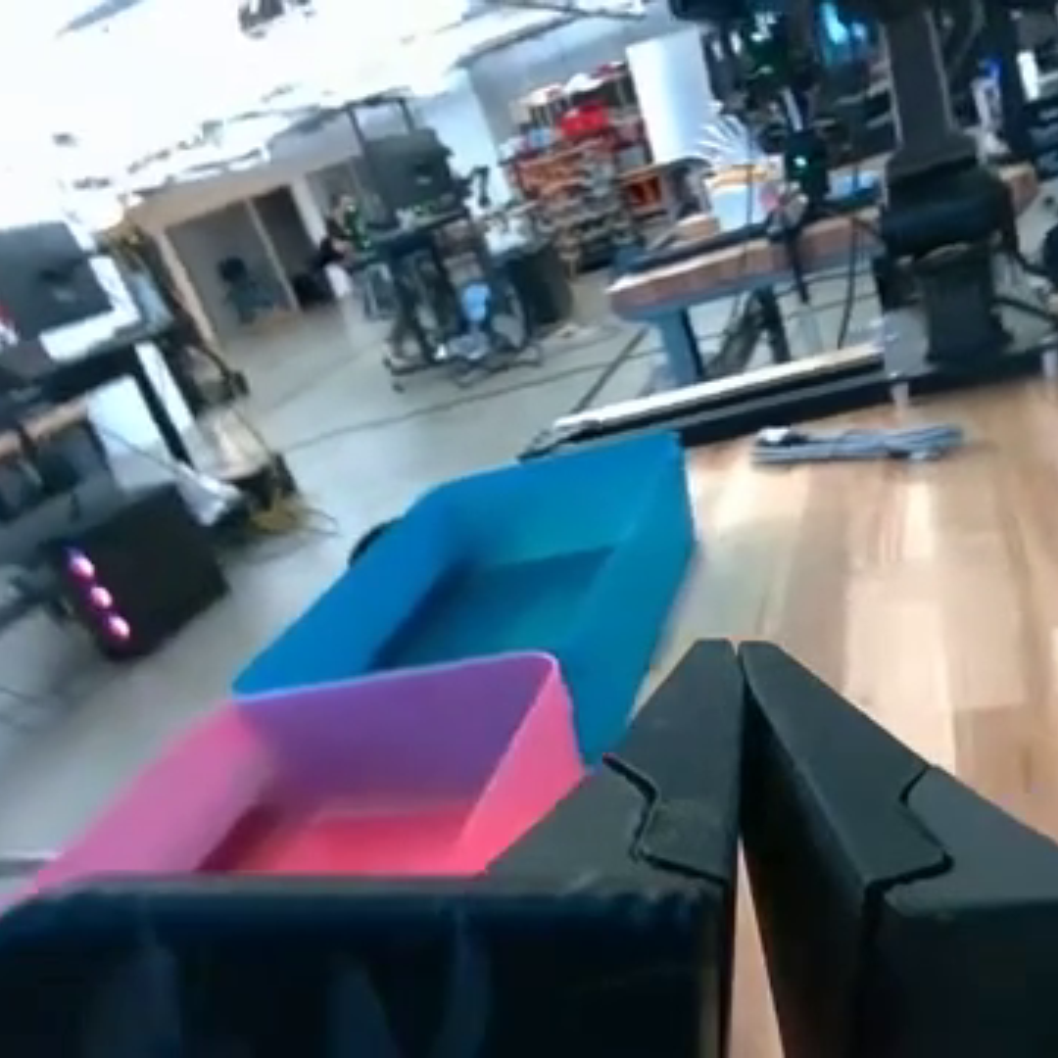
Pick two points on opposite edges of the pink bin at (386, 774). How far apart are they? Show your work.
Physical span ≈ 19.8 cm
Edges: (97, 821), (577, 751)
Span in pixels = √((577 - 97)² + (821 - 751)²) = 485 px
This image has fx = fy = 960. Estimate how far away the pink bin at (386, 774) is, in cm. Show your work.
Distance from the camera = focal length · physical span / span in pixels = 960 · 19.8 / 485 = 39.2 cm
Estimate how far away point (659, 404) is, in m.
0.859
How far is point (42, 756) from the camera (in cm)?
278.7
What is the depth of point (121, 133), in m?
4.572
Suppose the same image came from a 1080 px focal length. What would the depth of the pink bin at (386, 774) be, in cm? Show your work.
Distance from the camera = focal length · physical span / span in pixels = 1080 · 19.8 / 485 = 44.1 cm
